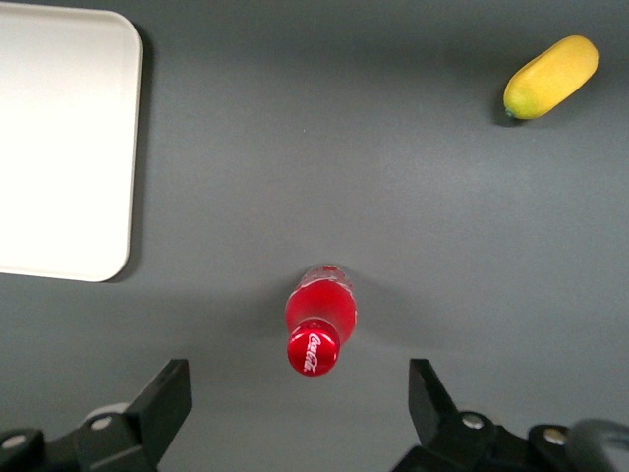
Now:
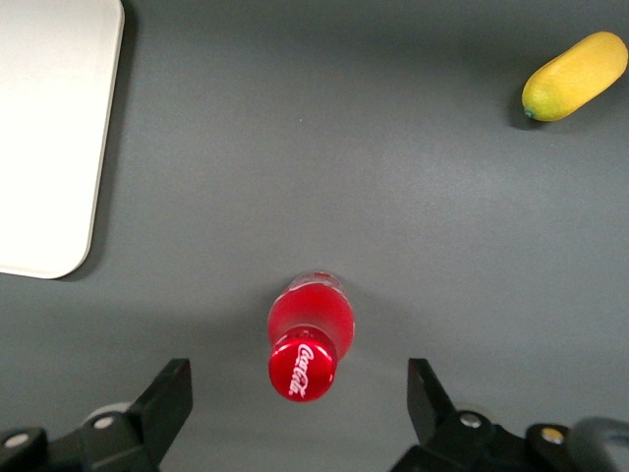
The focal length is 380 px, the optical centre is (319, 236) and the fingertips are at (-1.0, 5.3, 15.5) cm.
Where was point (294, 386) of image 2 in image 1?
[307, 365]
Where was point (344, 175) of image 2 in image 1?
[345, 177]
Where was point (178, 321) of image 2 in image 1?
[207, 312]
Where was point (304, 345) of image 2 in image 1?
[313, 334]
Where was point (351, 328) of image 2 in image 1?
[353, 316]
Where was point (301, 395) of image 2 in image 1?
[312, 372]
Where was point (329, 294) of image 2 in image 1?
[334, 289]
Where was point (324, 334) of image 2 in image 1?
[330, 325]
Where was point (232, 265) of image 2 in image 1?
[251, 262]
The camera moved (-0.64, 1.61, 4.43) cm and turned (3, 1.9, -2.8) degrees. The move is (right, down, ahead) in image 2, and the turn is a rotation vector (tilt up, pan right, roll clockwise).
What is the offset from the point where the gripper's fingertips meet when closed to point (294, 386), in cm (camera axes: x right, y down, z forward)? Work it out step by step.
Match in image 1: (307, 365)
Lens distortion: small
Corrected for the turn = (307, 365) rotated by (-3, -1.9, 2.8) degrees = (287, 387)
Parallax in x = 287 - 294 = -7 px, too small to triangulate
Depth by eye ~ 15.0 cm
Right of the camera = (x - centre x) * depth / focal length = (294 - 319) * 15.0 / 380 = -1.0 cm
Down from the camera = (y - centre y) * depth / focal length = (386 - 236) * 15.0 / 380 = 5.9 cm
From the fingertips = (right, down, depth) - fingertips = (-1.0, 5.9, 15.0) - (-1.0, 5.3, 15.5) = (0.0, 0.6, -0.5) cm
Between the fingers? yes
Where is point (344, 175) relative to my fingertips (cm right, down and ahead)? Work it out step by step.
Match in image 1: (345, 177)
Lens distortion: small
Corrected for the turn = (345, 177) rotated by (-3, -1.9, 2.8) degrees = (335, 198)
Parallax in y = 198 - 175 = 23 px
Pixels from centre = 198 - 236 = -38 px
Depth = (focal length * move down - pixels from centre * move ahead) / parallax = (380 * 1.61 - (-38) * 4.43) / 23 = (611.8 - (-168.34)) / 23 = 780.14 / 23 = 33.9 cm
Right of the camera = (x - centre x) * depth / focal length = (344 - 319) * 33.9 / 380 = 2.2 cm
Down from the camera = (y - centre y) * depth / focal length = (175 - 236) * 33.9 / 380 = -5.4 cm
From the fingertips = (right, down, depth) - fingertips = (2.2, -5.4, 33.9) - (-1.0, 5.3, 15.5) = (3.2, -10.7, 18.4) cm
Between the fingers? no
